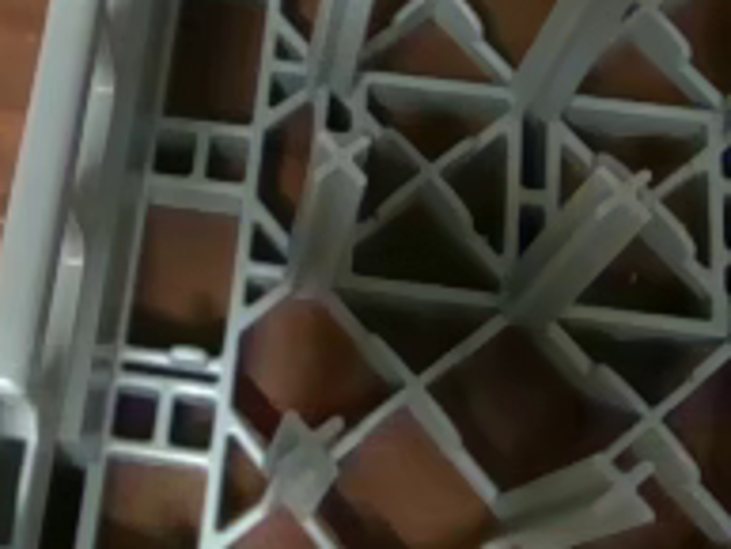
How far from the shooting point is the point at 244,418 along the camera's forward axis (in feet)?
0.991

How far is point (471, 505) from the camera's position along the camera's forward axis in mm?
309

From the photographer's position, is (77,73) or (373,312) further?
(373,312)

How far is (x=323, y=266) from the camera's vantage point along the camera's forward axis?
0.958 feet

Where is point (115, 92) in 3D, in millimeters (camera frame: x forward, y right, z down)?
(263, -55, -40)

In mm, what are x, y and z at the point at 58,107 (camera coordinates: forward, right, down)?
(223, -57, -31)

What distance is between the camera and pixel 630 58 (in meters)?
0.337

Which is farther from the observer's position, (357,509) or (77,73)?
(357,509)

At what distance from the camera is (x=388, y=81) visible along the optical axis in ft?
1.058

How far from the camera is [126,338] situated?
0.998 ft

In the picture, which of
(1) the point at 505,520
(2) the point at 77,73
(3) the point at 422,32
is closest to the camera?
(2) the point at 77,73

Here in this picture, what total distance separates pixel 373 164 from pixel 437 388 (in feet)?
0.188

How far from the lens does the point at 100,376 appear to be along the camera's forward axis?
282 mm

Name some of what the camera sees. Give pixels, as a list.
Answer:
- grey rack (641, 5)

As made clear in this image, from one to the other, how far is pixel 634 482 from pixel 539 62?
0.322ft

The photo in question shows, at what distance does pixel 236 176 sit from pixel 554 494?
0.352 ft

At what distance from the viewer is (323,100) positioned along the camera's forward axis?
12.71 inches

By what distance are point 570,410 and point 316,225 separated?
86mm
